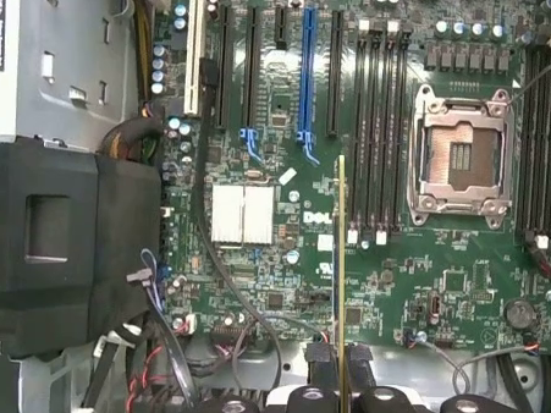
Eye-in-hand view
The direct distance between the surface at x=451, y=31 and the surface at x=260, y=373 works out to 0.293 m.
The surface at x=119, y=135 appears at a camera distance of 0.301 m.
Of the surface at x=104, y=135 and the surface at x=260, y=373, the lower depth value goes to the surface at x=104, y=135.
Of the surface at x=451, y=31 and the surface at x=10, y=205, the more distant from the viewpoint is the surface at x=451, y=31.
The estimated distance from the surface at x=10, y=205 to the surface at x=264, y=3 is 0.232 m.
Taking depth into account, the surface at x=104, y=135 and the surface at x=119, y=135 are 0.020 m apart.
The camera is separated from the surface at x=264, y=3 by 0.361 m.
